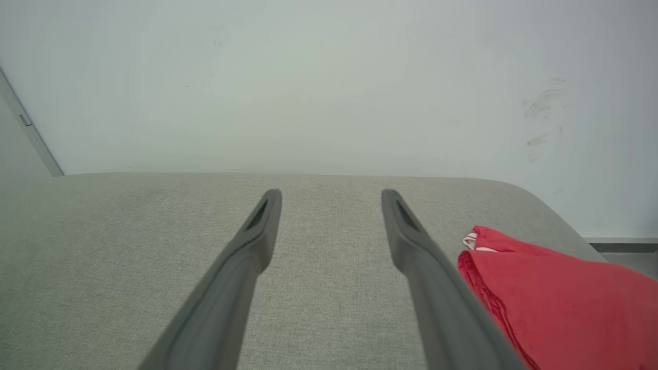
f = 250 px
[request] Which of these is closer to the viewer: the garment @ (x=565, y=303) or the point at (x=601, y=69)?
[reply] Pretty sure it's the garment @ (x=565, y=303).
[request] Can you tell how far the point at (x=591, y=187) is from the camera?
[reply] The depth is 63.4 cm.
[request] which of the point at (x=332, y=201) and the point at (x=85, y=62) does the camera see from farther away
[reply] The point at (x=85, y=62) is further.
[request] is the point at (x=521, y=171) more distant from the lens than the point at (x=572, y=35)
Reply YES or NO.
[reply] YES.
[request] What's the depth of the point at (x=426, y=125) in this frame?
[reply] That's 60.4 cm.
[request] How far is the garment @ (x=565, y=303) to the point at (x=601, y=69)?
[reply] It comes to 58.1 cm.
[request] Measure the point at (x=521, y=171) to the point at (x=426, y=125), straight line.
[reply] About 28.3 cm, straight-line.
